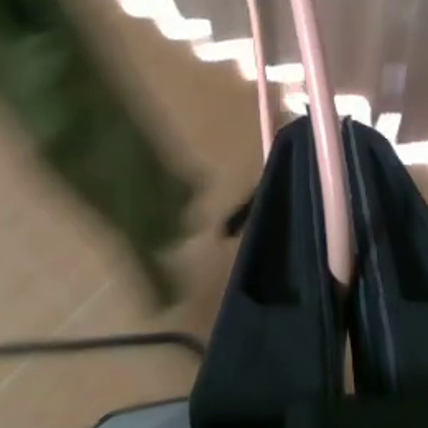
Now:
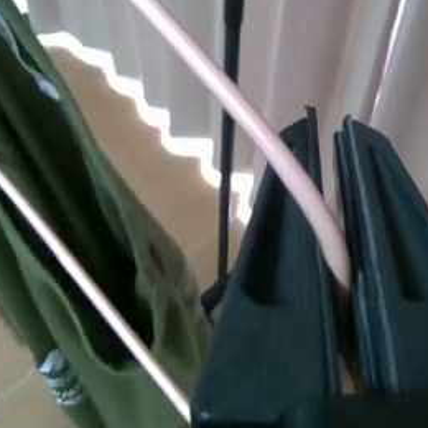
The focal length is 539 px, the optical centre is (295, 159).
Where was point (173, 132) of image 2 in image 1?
[215, 38]
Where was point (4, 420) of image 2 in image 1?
[103, 312]
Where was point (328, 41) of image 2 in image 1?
out of view
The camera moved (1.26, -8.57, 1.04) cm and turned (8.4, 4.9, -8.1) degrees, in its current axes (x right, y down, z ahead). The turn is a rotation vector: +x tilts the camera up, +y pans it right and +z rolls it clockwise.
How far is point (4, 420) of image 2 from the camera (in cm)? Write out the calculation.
In image 1: (103, 312)
Lens distortion: too large to triangulate
Depth by eye ≈ 100.3 cm
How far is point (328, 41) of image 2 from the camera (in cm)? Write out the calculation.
In image 1: out of view, so can't triangulate
Depth by eye ≈ 92.2 cm
